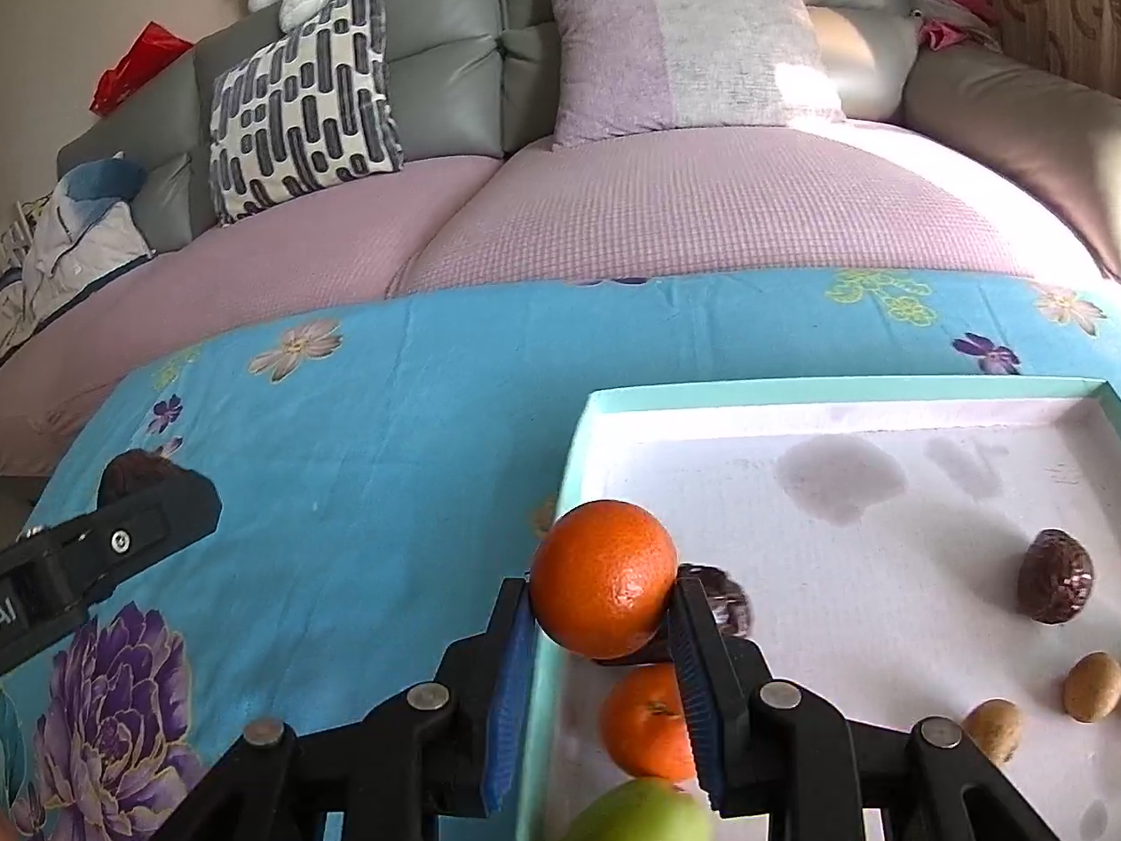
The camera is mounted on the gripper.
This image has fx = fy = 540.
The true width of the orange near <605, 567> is 1.2 in.
